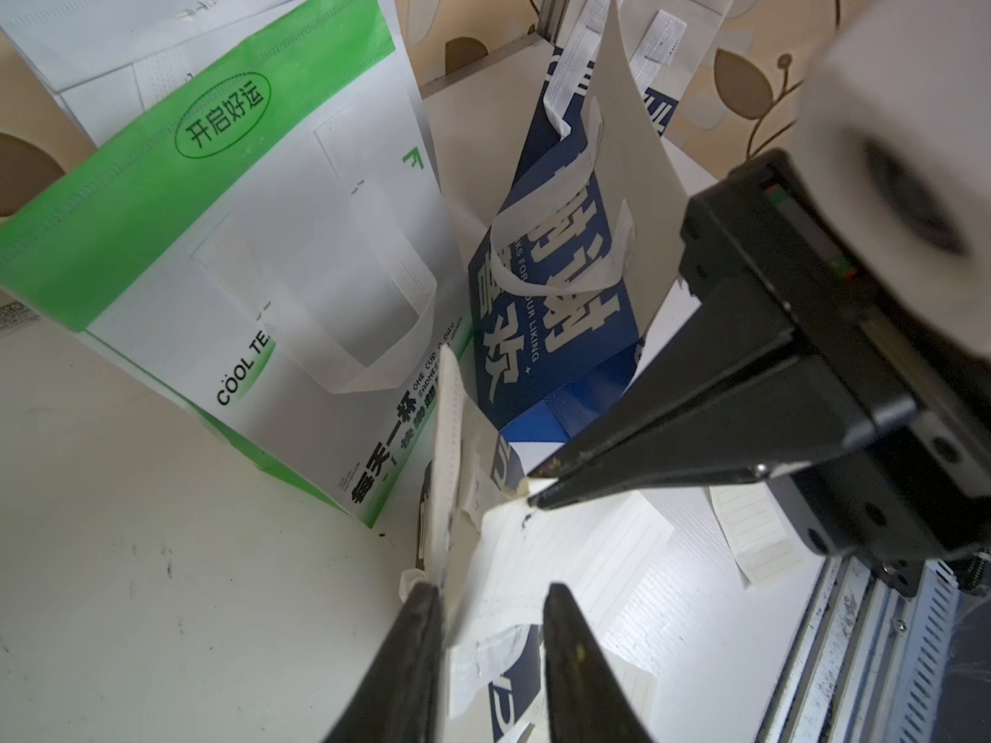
> How far does the green-and-white bag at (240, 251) sit to either side of the jaws?
Options: 4.4 inches left | 4.4 inches right
4.4 inches left
> How far does the lined receipt at (768, 555) sit to either side of the jaws?
Options: 10.7 inches right | 10.7 inches left
10.7 inches right
> How far forward until the jaws are level with the lined receipt at (768, 555)?
Options: 4.6 inches | 8.9 inches
8.9 inches
> What is the remaining forward travel for the fingers to reach the green-and-white bag?
Options: 5.0 inches | 13.4 inches | 8.1 inches
5.0 inches
